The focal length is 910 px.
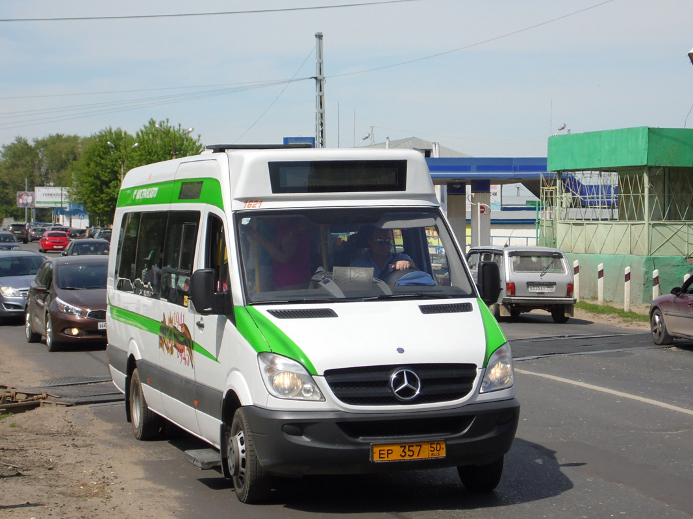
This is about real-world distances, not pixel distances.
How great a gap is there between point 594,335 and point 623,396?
7417 mm

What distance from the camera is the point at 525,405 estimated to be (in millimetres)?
9875

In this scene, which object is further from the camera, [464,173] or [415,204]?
[464,173]

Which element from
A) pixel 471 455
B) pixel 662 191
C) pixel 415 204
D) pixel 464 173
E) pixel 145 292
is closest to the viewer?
pixel 471 455

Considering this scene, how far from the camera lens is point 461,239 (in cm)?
4925

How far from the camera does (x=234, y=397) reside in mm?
6109

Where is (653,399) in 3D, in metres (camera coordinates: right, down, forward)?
(3.48, 1.59, 10.36)

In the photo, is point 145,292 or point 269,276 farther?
point 145,292

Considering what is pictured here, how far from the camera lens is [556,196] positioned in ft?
104

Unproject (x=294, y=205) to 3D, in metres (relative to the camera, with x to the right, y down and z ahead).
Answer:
(-0.38, -0.39, 6.62)

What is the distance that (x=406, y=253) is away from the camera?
6758 mm

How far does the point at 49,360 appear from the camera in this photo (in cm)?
1498

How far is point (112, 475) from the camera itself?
7.05 m

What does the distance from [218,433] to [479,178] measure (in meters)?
41.2

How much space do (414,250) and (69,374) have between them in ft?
26.5

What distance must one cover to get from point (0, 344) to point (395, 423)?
14.1 m

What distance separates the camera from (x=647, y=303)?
25.4 meters

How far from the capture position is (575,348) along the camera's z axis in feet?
49.5

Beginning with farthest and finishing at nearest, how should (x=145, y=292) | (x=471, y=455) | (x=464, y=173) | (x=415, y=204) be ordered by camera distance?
1. (x=464, y=173)
2. (x=145, y=292)
3. (x=415, y=204)
4. (x=471, y=455)

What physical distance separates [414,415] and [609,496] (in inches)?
65.6

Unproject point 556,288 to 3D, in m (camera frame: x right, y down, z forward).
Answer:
(4.68, 0.64, 20.34)

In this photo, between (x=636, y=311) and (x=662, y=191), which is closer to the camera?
(x=636, y=311)

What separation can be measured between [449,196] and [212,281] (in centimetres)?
4560
